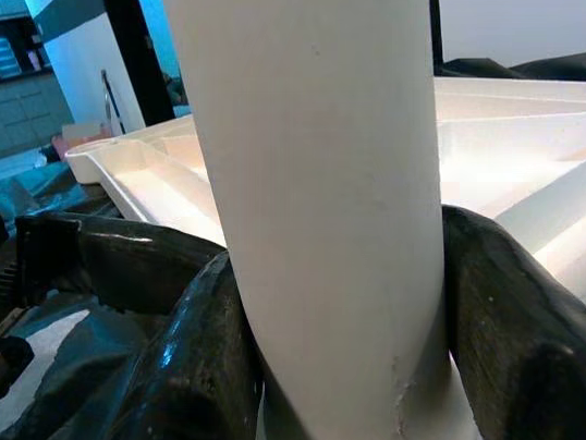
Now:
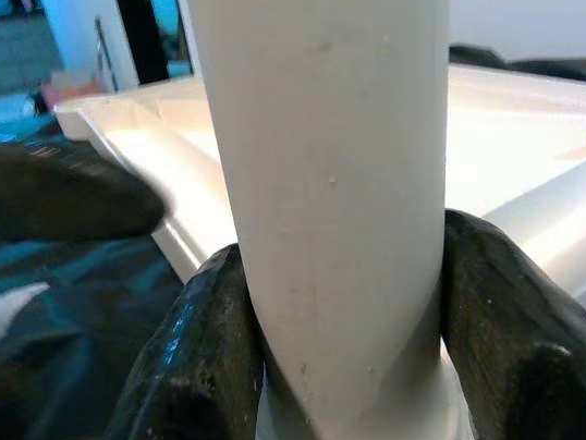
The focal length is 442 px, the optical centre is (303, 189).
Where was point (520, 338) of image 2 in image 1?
on the gripper
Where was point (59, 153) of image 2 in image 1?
moved
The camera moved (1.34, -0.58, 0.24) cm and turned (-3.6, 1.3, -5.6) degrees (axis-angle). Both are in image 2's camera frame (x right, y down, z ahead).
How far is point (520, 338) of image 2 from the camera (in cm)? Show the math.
Match in image 1: it moves with the camera, so can't triangulate
Estimated depth ≈ 5.9 cm
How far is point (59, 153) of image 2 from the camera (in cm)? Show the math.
Match in image 1: it moved, so can't triangulate
Estimated depth ≈ 11.5 cm
